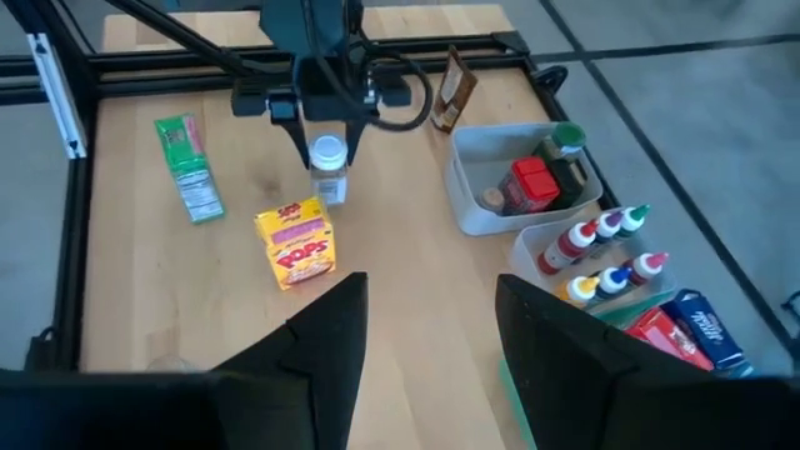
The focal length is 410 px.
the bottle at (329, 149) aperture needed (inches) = 1.6
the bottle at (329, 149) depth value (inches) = 18.0
